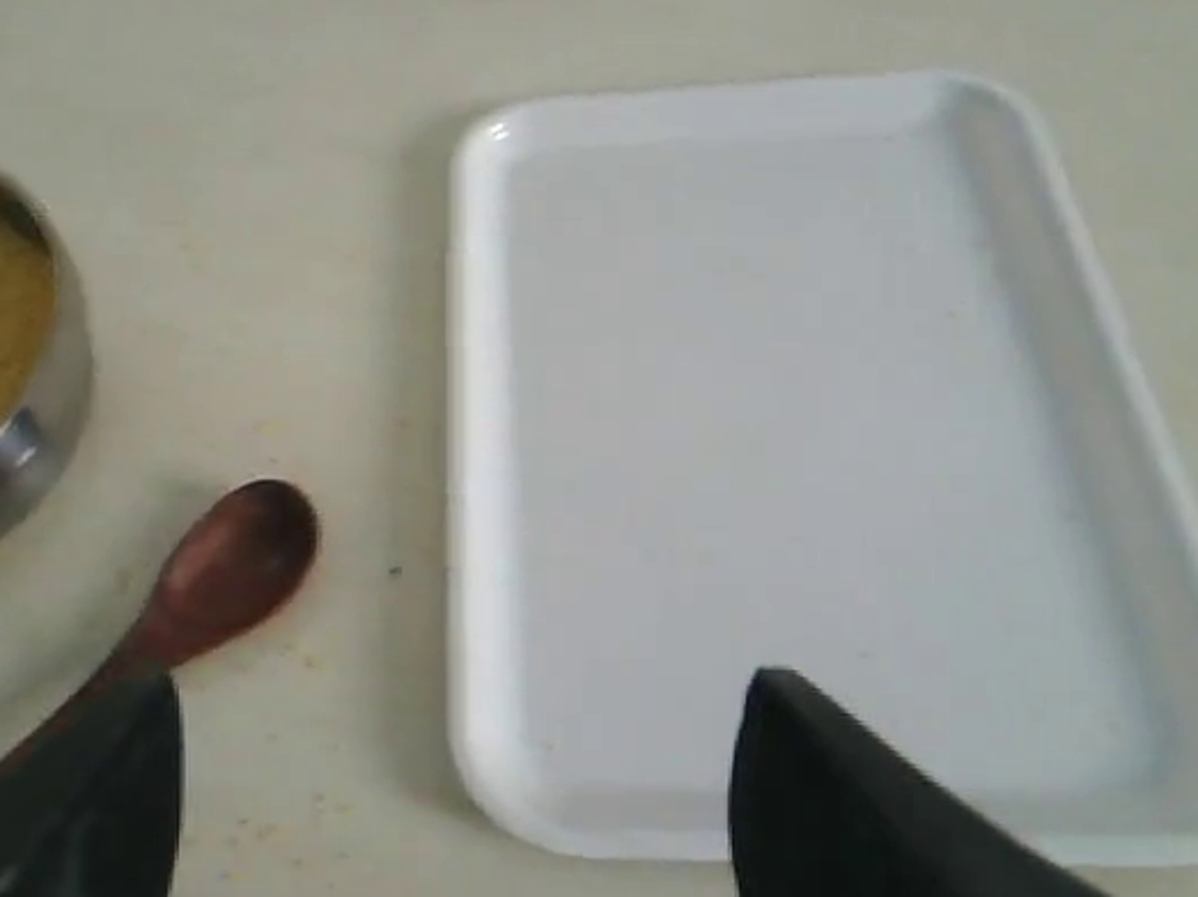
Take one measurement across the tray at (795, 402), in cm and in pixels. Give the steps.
True size ≈ 20.0 cm
Edge pixels: (448, 469), (1180, 469)
Apparent size = 1180 - 448 = 732 px
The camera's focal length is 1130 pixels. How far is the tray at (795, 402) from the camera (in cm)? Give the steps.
Distance from the camera = focal length · true size / apparent size = 1130 · 20.0 / 732 = 30.9 cm
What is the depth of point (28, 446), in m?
0.302
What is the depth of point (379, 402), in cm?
36.0
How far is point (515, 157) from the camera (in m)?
0.408
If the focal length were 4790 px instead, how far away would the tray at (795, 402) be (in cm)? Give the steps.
Distance from the camera = focal length · true size / apparent size = 4790 · 20.0 / 732 = 130.9 cm
